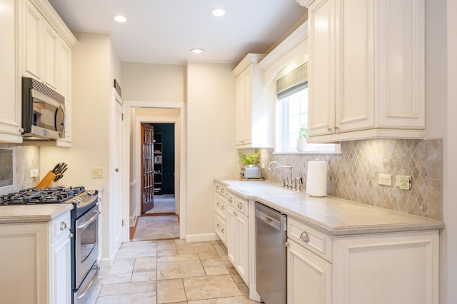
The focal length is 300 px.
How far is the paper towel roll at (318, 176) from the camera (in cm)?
251.0
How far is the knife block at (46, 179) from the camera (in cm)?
300.0
